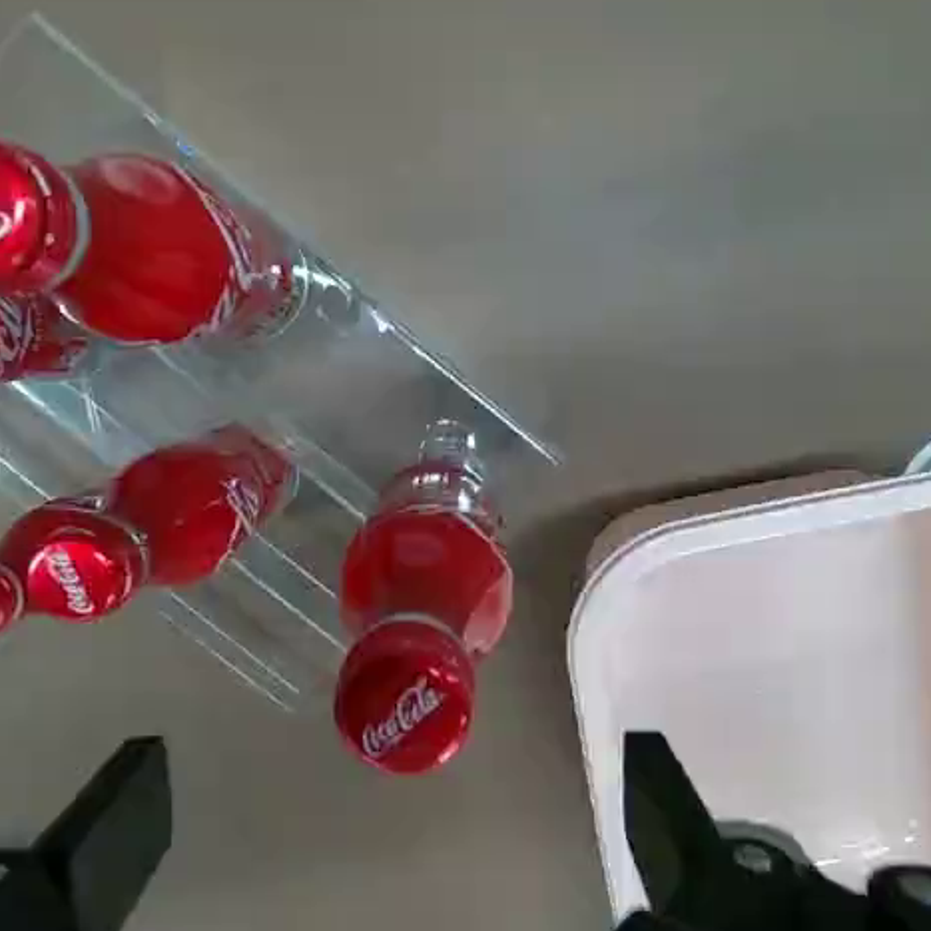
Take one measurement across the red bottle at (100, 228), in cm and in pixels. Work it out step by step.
True size ≈ 4.2 cm
Opposite edges: (69, 311), (128, 156)
Size in pixels = √((128 - 69)² + (311 - 156)²) = 166 px
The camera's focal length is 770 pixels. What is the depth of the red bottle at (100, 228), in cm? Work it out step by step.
Depth = focal length × true size / size in pixels = 770 × 4.2 / 166 = 19.5 cm
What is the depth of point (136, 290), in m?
0.191
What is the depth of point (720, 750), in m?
0.499
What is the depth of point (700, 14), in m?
0.424
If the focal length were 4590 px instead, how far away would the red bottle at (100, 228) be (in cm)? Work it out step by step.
Depth = focal length × true size / size in pixels = 4590 × 4.2 / 166 = 116.1 cm
